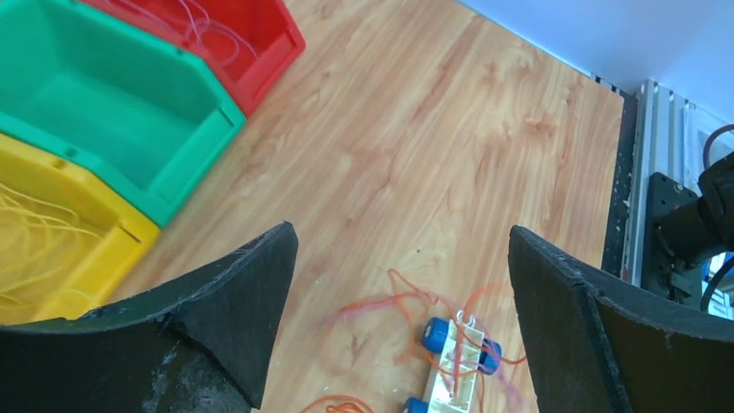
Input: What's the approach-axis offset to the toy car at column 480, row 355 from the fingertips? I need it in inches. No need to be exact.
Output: 1
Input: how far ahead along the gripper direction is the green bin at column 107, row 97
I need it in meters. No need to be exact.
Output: 0.22
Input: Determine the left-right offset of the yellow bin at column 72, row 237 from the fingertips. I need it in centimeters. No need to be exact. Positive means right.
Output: -24
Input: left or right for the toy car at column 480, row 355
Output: right
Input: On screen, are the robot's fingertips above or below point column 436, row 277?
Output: above
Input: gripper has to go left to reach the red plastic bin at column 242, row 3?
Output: yes
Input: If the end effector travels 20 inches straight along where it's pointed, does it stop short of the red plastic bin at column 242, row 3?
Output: no
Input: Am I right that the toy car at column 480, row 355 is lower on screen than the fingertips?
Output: yes
